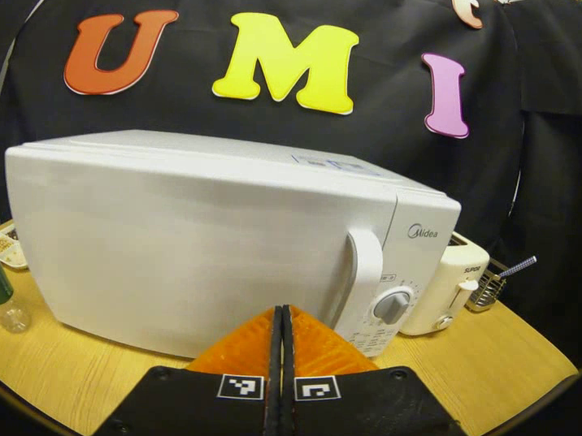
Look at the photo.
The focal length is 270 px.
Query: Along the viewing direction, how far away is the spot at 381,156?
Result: The spot at 381,156 lies at roughly 60.1 cm from the camera.
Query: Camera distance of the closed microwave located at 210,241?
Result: From where the picture was taken, the closed microwave located at 210,241 is about 16.2 cm away.
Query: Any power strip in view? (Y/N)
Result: N
